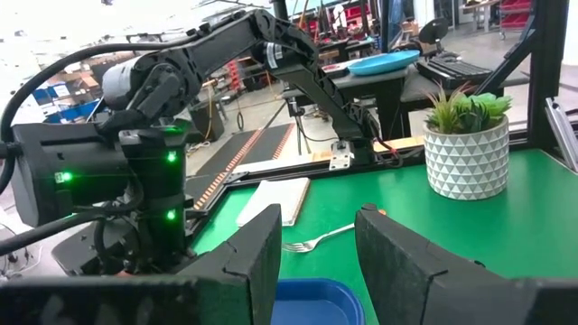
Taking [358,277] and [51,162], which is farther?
[358,277]

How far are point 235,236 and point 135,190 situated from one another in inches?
8.80

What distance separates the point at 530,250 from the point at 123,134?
53.5 centimetres

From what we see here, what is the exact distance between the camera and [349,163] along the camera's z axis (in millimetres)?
764

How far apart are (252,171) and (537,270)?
714 millimetres

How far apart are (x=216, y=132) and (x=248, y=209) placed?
4511 mm

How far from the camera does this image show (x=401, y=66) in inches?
42.99

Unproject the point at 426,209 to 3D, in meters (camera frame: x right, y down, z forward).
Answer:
(0.257, 0.084, 0.553)

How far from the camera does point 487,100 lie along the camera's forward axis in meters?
0.51

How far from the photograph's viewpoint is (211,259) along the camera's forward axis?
0.07 m

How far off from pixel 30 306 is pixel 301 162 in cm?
84.4

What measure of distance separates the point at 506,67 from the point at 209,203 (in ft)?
2.51

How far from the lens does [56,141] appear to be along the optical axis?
0.23m

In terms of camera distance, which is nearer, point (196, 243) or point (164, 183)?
point (164, 183)

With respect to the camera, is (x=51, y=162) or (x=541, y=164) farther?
(x=541, y=164)

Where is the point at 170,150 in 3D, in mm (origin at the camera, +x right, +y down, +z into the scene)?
(-112, -14, 269)

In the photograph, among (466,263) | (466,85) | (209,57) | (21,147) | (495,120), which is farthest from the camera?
(466,85)

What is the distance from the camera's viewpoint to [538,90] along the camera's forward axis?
0.60m

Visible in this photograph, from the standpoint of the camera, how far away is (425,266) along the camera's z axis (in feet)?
0.20

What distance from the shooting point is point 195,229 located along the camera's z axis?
0.69 metres

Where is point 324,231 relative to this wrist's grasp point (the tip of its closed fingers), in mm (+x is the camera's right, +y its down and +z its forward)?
(55, 111, 467)

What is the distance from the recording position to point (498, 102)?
0.50 m

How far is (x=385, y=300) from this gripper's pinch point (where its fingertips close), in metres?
0.04

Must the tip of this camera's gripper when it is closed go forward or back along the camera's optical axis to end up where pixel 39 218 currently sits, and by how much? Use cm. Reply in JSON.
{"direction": "forward", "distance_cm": 9.7}

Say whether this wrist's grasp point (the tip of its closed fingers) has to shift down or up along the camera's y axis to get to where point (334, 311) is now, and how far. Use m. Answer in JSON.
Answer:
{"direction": "down", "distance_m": 0.182}

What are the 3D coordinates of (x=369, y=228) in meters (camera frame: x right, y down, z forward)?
(0.024, 0.019, 0.089)

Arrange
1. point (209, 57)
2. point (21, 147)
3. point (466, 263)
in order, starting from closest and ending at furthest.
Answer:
point (466, 263), point (21, 147), point (209, 57)
